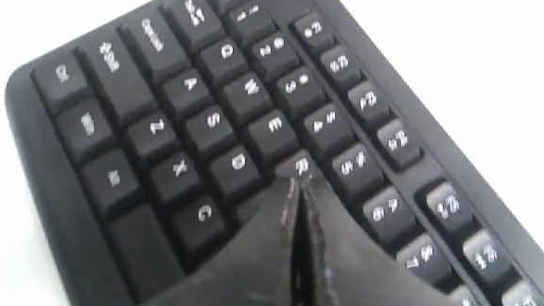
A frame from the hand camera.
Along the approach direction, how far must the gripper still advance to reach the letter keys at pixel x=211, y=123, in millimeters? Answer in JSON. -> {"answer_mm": 62}
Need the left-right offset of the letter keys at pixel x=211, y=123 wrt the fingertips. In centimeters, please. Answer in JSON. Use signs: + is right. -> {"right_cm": -3.2}
